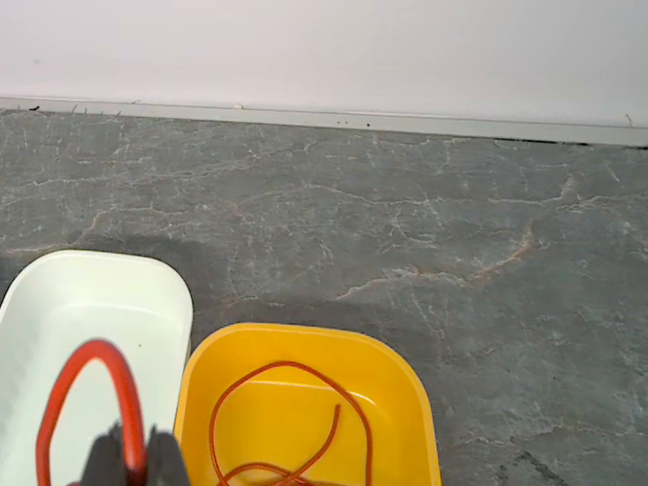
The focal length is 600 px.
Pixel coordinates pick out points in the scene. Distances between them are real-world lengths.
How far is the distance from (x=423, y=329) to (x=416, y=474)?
0.122 meters

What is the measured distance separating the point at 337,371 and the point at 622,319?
222 millimetres

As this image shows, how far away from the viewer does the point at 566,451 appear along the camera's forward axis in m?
0.508

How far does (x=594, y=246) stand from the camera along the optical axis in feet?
1.957

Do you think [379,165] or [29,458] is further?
[379,165]

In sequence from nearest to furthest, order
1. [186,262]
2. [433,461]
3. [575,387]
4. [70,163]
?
[433,461], [575,387], [186,262], [70,163]

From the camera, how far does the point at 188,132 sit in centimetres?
65.6

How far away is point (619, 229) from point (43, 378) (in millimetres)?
501

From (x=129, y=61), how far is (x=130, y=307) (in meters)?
0.283

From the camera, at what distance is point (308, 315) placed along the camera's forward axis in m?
0.549

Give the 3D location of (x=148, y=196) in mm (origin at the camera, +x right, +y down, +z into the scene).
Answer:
(-181, -43, 609)

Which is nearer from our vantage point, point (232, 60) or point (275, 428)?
point (275, 428)

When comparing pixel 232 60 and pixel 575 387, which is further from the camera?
pixel 232 60

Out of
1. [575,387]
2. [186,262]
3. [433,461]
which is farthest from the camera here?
[186,262]

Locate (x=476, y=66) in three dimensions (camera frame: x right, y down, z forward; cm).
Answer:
(14.0, -16.5, 64.0)

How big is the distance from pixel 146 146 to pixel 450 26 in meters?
0.325

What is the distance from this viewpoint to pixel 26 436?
0.475 metres

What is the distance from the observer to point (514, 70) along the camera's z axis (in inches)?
25.31

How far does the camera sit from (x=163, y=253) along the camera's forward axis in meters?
0.574

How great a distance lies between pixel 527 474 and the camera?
19.62 inches

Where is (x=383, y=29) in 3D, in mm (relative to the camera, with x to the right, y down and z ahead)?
(56, -197, 609)

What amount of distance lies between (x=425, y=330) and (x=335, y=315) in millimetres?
69

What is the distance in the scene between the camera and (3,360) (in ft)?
1.516
